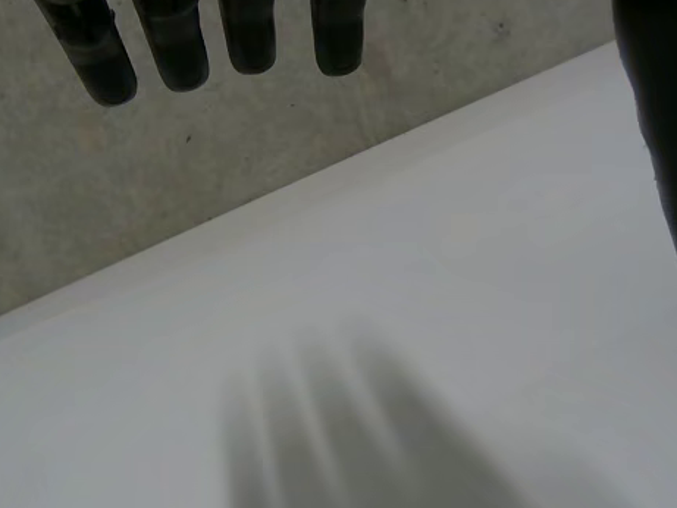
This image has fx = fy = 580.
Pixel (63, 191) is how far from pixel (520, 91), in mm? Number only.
568
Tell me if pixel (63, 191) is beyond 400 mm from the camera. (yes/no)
yes
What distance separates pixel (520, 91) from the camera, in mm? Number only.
722
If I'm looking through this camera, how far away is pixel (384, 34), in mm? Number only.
709
